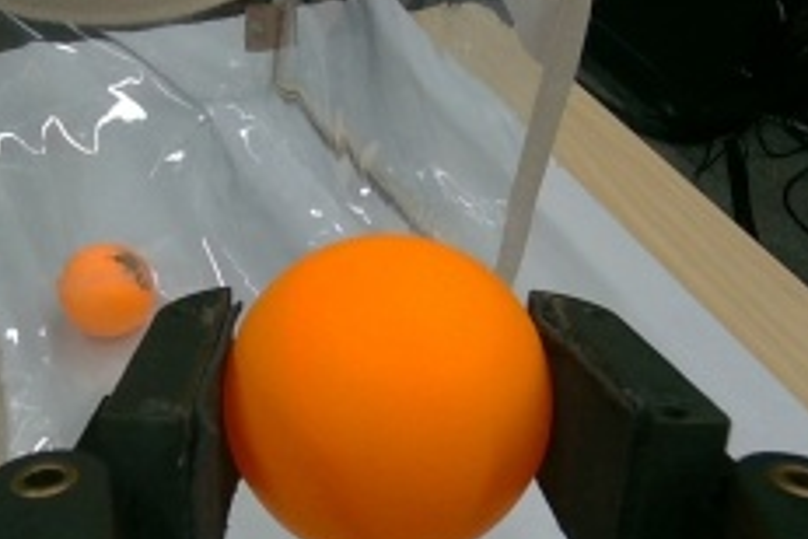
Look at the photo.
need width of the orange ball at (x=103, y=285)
38 millimeters
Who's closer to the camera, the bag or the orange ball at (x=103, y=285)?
the orange ball
